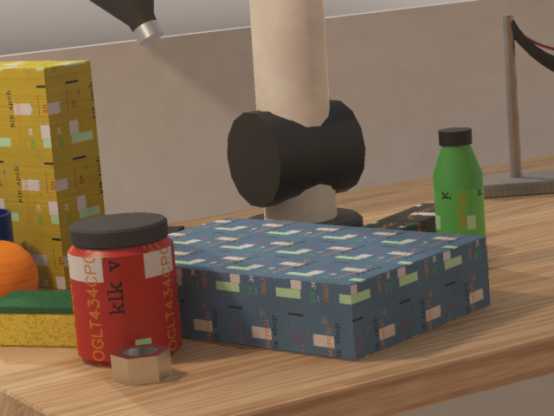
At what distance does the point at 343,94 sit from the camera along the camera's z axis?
7.251 ft

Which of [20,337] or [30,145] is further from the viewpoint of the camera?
[30,145]

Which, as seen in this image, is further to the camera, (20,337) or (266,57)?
(266,57)

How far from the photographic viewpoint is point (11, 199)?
1604 mm

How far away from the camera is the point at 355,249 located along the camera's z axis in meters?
1.375

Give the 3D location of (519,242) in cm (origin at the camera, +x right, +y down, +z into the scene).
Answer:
(23.6, 3.3, 164.3)

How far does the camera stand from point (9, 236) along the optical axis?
1543 mm

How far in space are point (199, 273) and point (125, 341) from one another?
92mm

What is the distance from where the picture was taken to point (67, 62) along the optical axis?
158.4 centimetres

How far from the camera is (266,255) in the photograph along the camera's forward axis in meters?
1.379

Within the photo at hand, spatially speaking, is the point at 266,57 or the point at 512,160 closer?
the point at 266,57

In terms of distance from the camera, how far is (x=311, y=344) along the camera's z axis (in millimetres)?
1283

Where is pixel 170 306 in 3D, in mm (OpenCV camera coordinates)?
(-82, 76, 1306)

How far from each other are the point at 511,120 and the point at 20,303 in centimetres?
72.8

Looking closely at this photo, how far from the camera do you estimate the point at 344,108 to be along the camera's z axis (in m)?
1.647

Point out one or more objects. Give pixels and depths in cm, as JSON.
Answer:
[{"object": "bottle", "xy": [458, 185], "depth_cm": 150.6}, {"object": "jar", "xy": [123, 284], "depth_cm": 128.1}]

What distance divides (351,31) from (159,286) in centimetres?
97.4

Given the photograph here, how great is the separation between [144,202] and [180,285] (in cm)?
72.5
